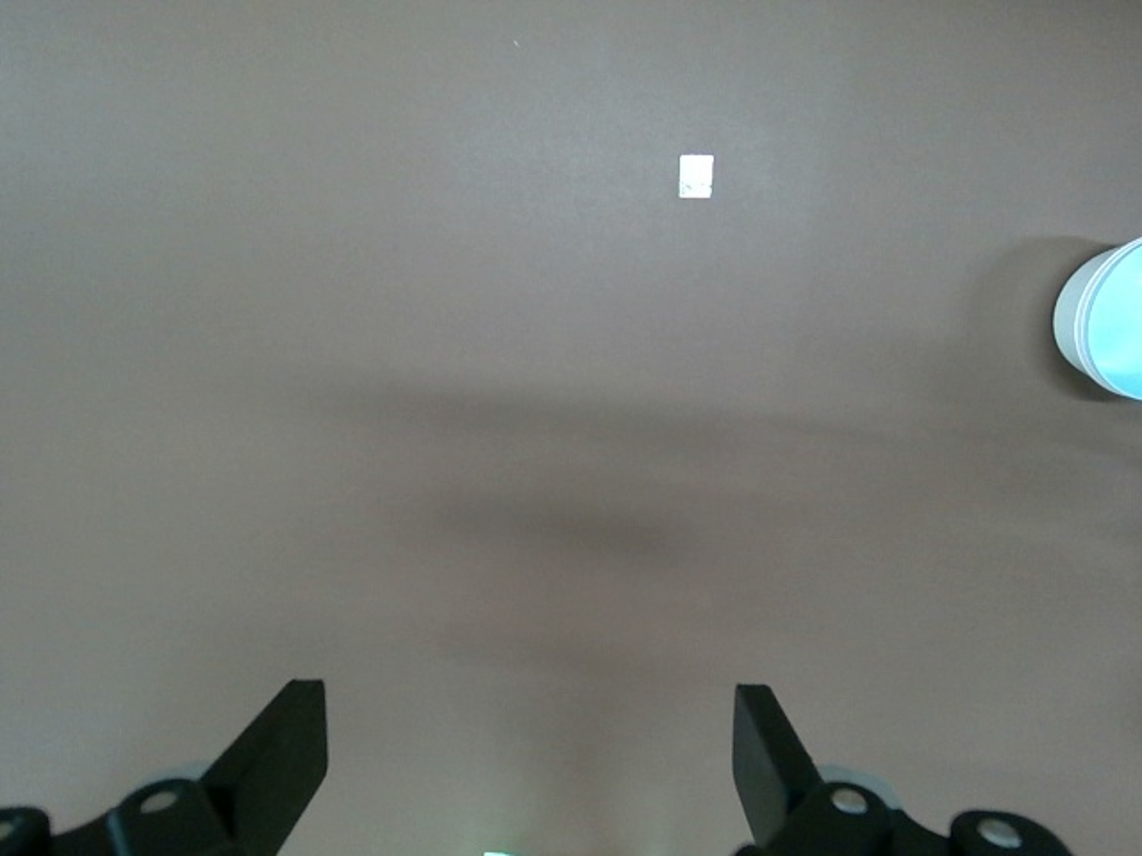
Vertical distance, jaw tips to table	16.1 inches.
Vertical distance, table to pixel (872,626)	0.0 inches.
